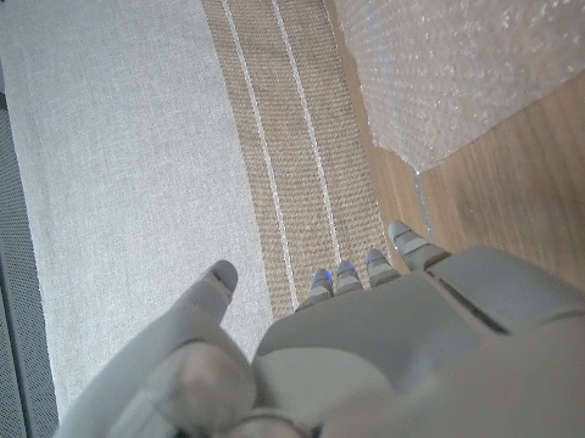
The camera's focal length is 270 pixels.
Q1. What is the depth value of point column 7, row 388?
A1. 118.2 cm

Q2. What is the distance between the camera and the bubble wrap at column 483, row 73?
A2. 13.4 cm

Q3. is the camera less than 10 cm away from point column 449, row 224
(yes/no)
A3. no

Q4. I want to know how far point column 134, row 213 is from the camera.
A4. 66.4 cm

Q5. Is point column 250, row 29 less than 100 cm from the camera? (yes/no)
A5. yes

